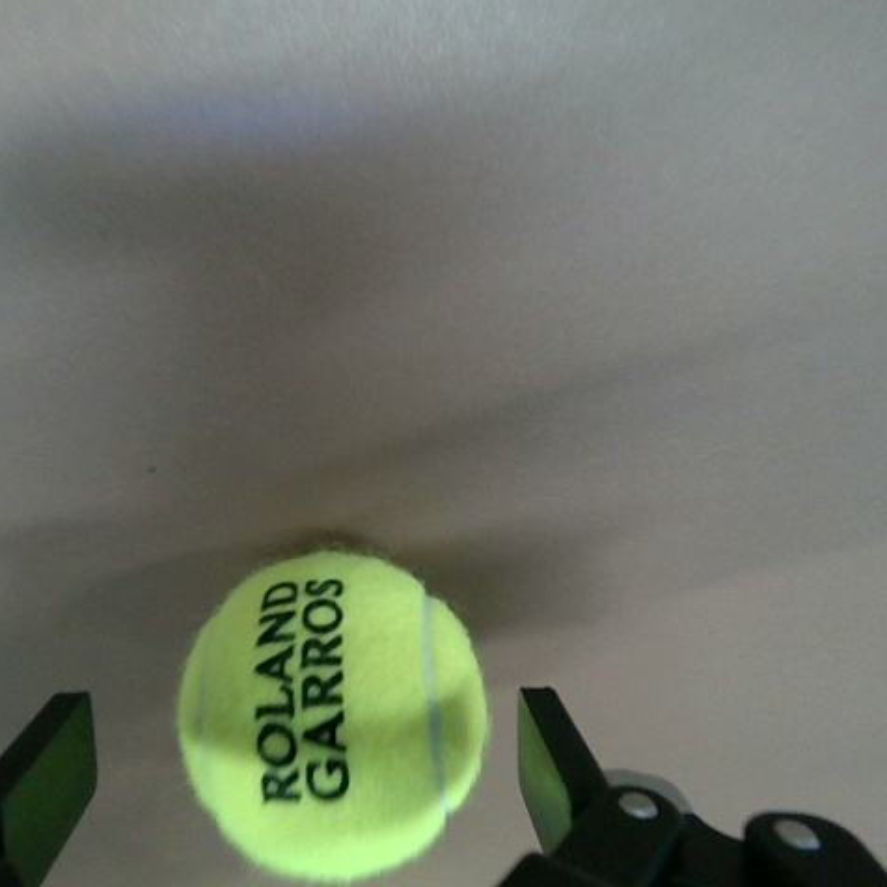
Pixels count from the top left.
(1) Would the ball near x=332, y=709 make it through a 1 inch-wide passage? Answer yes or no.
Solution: no
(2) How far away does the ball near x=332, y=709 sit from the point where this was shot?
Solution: About 5.4 inches.
